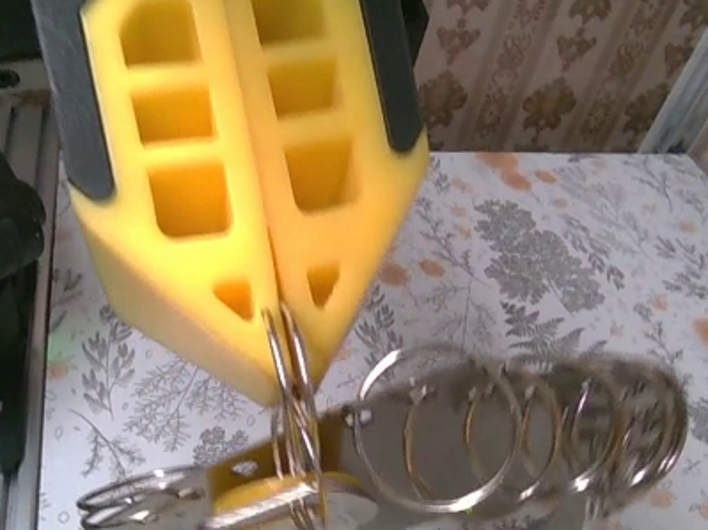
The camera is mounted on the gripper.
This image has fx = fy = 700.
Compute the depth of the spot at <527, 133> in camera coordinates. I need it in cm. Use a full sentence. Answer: From the viewpoint of this photo, the spot at <527, 133> is 87.0 centimetres away.
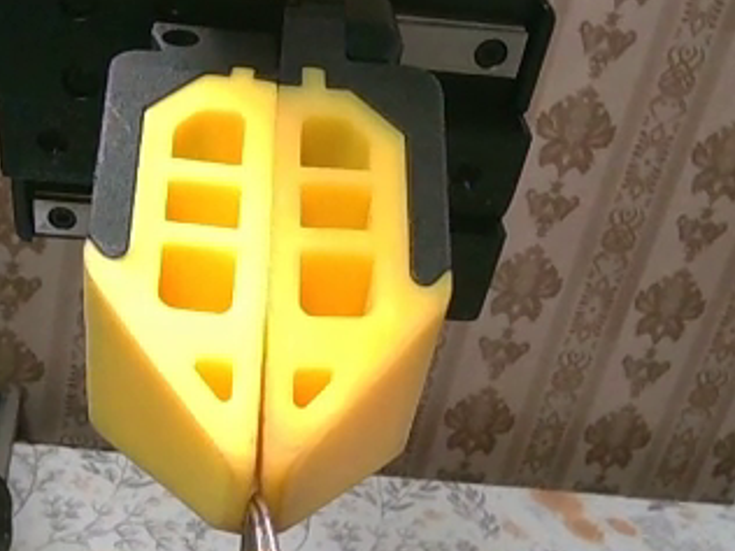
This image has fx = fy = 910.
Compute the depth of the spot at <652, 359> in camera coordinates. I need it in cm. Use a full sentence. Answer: From the viewpoint of this photo, the spot at <652, 359> is 86.7 centimetres away.
